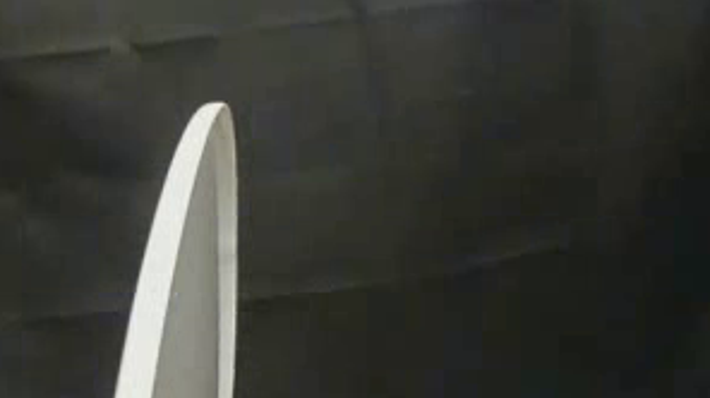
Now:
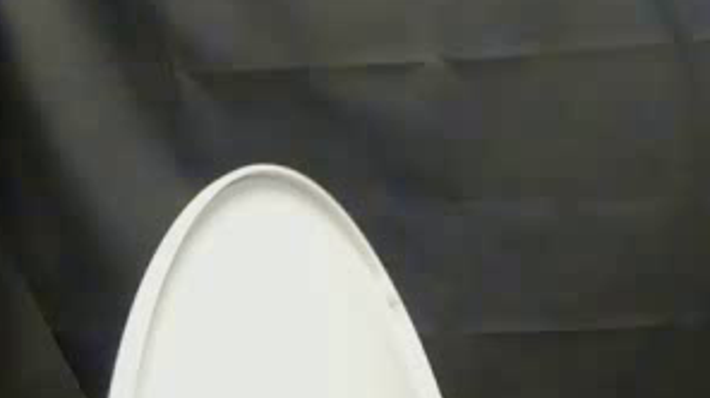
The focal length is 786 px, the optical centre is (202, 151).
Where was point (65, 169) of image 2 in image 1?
out of view
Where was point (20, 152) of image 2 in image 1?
out of view
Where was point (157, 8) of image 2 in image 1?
out of view
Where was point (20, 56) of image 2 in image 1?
out of view
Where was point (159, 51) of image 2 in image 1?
out of view
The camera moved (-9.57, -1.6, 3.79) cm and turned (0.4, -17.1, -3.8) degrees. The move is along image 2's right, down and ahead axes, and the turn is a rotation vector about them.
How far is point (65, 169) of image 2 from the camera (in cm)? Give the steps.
In image 1: out of view, so can't triangulate
Depth by eye ≈ 112.5 cm
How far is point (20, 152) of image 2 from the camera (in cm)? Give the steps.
In image 1: out of view, so can't triangulate
Depth by eye ≈ 115.0 cm
